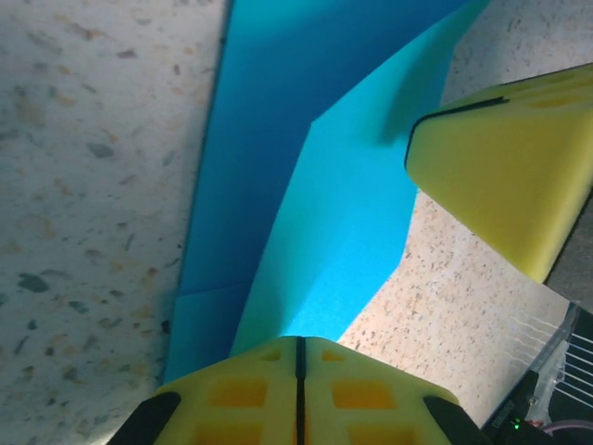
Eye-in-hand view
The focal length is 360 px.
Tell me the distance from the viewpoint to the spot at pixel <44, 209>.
6.2cm
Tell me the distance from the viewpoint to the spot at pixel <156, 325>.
8.2cm
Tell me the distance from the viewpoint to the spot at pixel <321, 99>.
9.4cm
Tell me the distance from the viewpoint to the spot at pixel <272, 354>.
7.8cm
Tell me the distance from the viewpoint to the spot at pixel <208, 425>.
5.7cm
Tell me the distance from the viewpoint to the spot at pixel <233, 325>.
9.7cm
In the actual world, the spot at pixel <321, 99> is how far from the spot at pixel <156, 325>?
6.9cm
